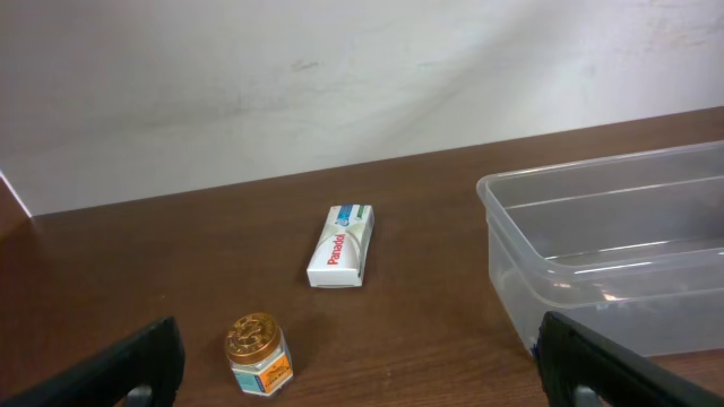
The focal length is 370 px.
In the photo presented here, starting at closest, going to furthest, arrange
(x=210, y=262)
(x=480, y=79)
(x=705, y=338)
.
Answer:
(x=705, y=338)
(x=210, y=262)
(x=480, y=79)

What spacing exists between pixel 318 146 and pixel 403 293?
33.3cm

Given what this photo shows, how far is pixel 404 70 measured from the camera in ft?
1.83

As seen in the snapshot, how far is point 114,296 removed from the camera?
0.40 m

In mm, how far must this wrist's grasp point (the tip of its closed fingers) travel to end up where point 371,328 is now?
232

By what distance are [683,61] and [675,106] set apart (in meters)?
0.07

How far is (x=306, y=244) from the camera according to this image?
43.9cm

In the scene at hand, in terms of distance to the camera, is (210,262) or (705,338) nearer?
(705,338)

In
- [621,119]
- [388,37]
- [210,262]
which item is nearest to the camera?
[210,262]

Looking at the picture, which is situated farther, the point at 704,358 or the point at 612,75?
the point at 612,75

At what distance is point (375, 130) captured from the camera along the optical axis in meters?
0.60

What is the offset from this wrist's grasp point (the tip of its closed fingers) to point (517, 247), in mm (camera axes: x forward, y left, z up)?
(139, -99, 6)

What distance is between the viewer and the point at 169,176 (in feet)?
2.00

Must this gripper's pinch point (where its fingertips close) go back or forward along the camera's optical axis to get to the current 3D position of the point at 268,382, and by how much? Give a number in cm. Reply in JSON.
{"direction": "forward", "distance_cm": 16.4}

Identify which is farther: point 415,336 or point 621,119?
point 621,119

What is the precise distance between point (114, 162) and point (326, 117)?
1.155 feet

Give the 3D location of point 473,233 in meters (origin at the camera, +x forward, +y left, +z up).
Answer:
(0.412, -0.123, -0.033)

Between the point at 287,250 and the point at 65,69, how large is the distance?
1.416 ft

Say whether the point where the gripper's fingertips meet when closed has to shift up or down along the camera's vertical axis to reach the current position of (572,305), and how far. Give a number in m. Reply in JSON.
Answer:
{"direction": "down", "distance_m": 0.026}

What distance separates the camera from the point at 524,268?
0.23 metres

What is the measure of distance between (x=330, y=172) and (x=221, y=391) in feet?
1.28

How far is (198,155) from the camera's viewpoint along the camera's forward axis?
0.60 metres

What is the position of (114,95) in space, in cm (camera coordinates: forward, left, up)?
(54.5, 37.2, 16.3)

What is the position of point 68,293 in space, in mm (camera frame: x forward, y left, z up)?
(417, 339, -102)

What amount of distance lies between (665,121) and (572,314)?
1.870 ft

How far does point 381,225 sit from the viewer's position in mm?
451

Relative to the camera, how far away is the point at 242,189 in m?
0.60
